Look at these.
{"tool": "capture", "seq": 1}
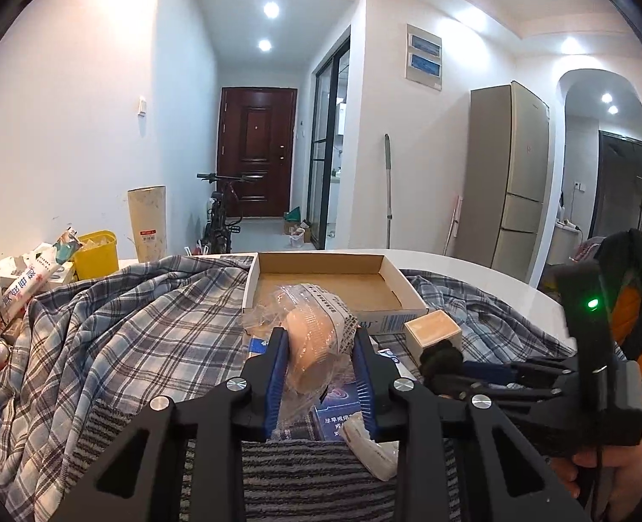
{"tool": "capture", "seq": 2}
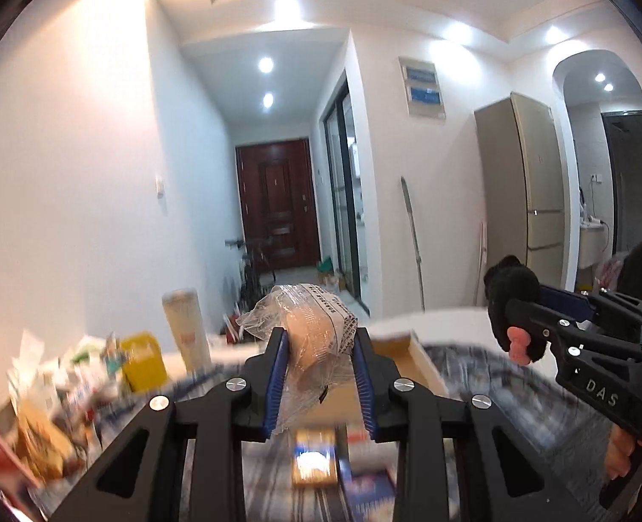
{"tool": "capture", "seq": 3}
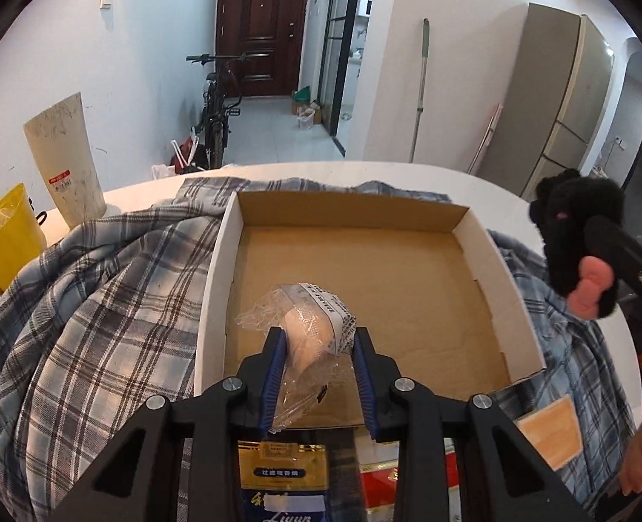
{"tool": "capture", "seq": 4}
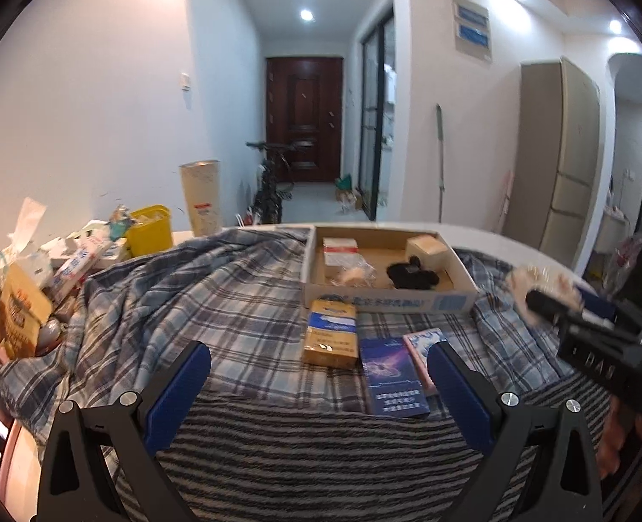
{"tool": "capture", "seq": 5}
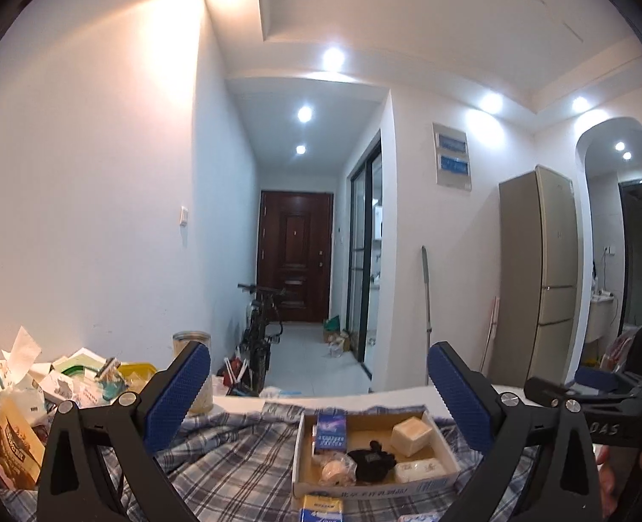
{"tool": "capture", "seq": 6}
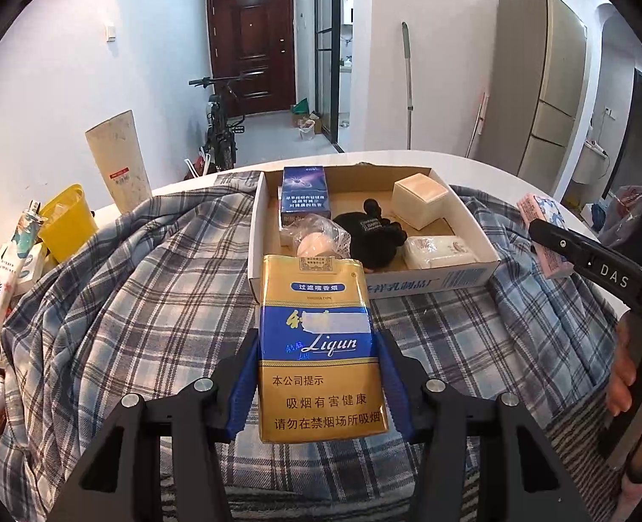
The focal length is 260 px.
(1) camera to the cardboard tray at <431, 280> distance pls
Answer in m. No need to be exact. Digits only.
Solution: 0.2
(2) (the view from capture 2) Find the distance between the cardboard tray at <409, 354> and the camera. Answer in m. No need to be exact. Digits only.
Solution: 0.5
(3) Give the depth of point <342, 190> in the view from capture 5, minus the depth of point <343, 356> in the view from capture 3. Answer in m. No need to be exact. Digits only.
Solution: 3.6
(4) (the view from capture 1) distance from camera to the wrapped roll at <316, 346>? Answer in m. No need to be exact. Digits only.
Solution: 0.1
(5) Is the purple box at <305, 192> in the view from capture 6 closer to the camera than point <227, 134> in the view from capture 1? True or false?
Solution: true
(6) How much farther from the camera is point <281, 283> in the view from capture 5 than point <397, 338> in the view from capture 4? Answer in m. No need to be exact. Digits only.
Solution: 4.0
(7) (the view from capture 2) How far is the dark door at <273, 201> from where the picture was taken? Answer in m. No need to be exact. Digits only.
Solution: 4.1
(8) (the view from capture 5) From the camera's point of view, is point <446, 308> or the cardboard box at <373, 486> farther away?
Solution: point <446, 308>
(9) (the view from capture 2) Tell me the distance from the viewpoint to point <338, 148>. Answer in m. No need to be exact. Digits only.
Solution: 2.7
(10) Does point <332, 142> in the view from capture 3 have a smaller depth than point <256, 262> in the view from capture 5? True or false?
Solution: true
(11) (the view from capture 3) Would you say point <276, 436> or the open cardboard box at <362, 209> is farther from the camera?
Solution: open cardboard box at <362, 209>
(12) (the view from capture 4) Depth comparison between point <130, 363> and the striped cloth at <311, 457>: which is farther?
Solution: point <130, 363>
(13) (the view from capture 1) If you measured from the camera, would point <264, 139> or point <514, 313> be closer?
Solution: point <514, 313>
